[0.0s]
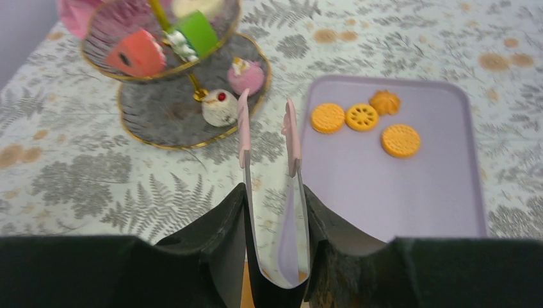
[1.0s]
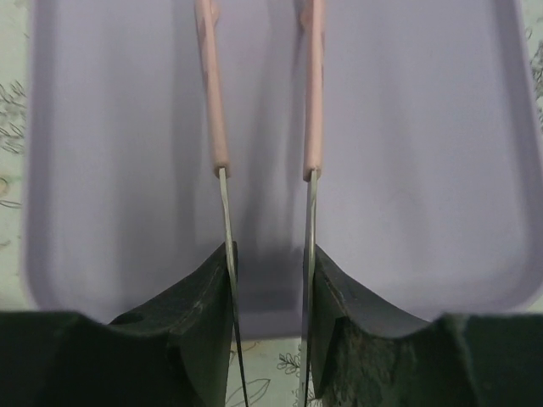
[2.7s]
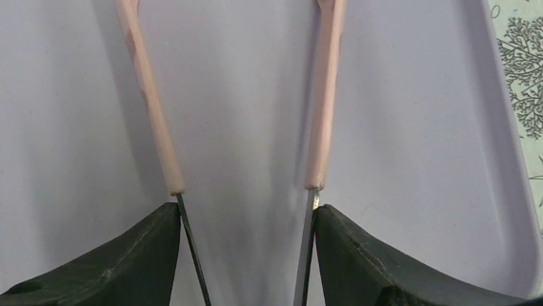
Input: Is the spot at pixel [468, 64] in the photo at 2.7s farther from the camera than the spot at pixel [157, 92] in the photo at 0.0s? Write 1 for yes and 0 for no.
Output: 0
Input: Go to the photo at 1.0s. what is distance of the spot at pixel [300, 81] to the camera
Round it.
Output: 17 centimetres.
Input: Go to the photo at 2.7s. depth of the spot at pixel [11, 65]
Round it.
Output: 16 centimetres.
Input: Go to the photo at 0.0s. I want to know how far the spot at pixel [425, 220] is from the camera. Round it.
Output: 32 centimetres.
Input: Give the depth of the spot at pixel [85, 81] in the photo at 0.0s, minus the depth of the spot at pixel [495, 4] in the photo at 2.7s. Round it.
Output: 30 centimetres.
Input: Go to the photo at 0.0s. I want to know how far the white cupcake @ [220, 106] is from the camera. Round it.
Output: 39 centimetres.
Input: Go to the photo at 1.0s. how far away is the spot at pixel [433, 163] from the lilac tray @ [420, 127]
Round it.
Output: 2 centimetres.
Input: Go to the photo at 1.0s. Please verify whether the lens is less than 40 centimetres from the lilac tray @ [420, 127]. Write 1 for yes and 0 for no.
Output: 1
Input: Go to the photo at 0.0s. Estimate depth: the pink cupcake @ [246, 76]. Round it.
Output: 41 centimetres.
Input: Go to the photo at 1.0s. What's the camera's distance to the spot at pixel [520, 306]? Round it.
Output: 16 centimetres.
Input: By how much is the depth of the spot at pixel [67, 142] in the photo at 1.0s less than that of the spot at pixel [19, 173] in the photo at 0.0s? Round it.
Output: 27 centimetres.
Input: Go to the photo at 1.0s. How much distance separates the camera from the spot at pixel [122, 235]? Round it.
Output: 15 centimetres.
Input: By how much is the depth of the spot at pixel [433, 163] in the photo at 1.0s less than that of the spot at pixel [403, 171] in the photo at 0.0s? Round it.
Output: 18 centimetres.
